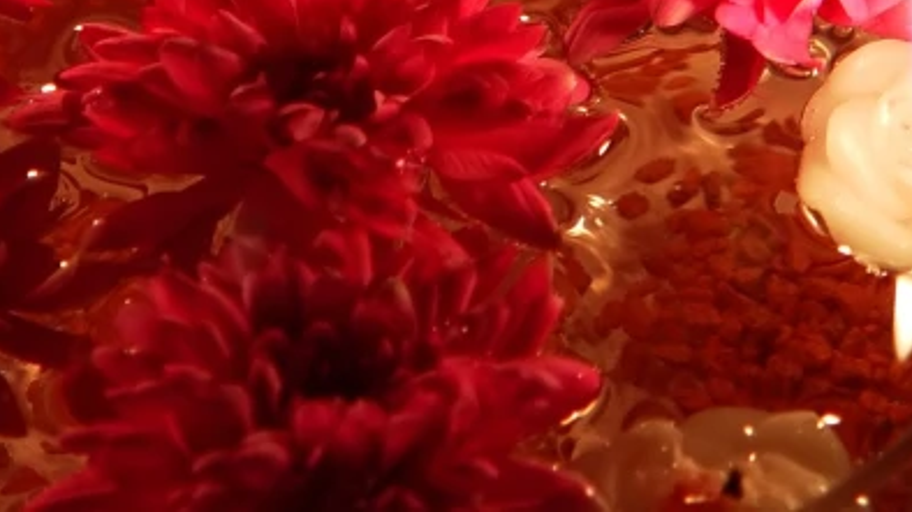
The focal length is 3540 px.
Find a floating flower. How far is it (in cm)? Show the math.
Pixel: (322, 89)
Edge pixels: (17, 116), (582, 89)
Size in pixels = sqrt((582 - 17)^2 + (116 - 89)^2) = 566 px
Actual size: about 8.0 cm
Distance = focal length * actual size / size in pixels = 3540 * 8.0 / 566 = 50.0 cm
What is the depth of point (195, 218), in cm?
49.7
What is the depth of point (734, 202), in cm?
52.4
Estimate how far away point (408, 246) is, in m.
0.491
